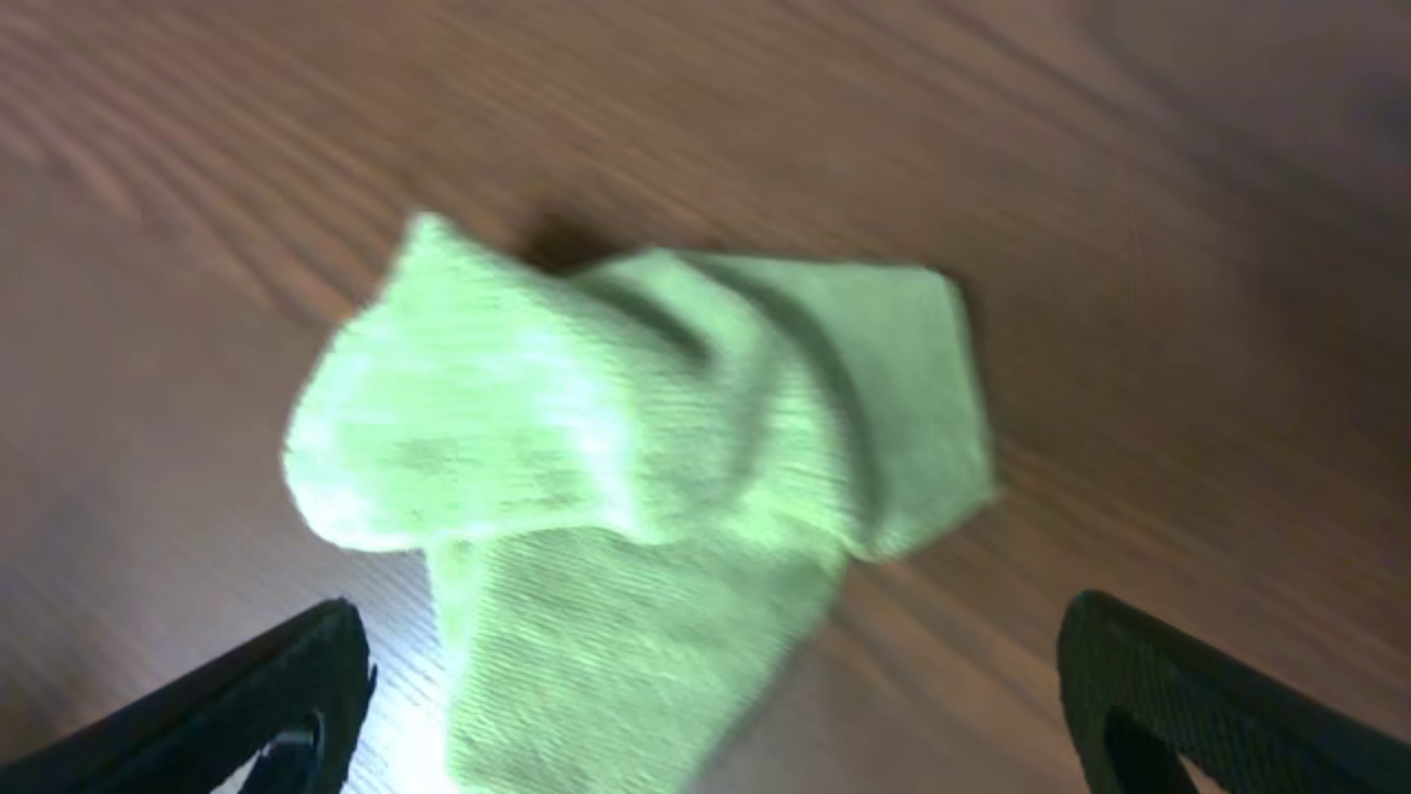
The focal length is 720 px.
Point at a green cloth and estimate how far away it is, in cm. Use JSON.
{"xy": [653, 431], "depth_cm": 21.3}
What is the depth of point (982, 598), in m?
0.23
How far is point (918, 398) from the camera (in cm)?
23.3
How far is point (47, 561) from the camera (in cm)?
27.6
